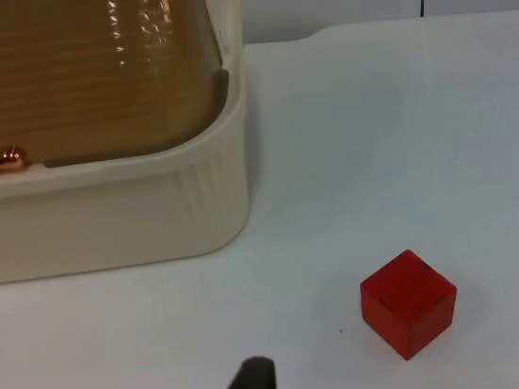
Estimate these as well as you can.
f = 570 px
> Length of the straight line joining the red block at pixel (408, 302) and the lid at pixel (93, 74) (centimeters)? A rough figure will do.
26 centimeters.
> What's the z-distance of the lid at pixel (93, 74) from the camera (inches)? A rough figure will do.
15 inches.
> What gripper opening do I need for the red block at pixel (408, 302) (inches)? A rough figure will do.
3 inches.
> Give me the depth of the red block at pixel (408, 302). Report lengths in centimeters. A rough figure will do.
40 centimeters.
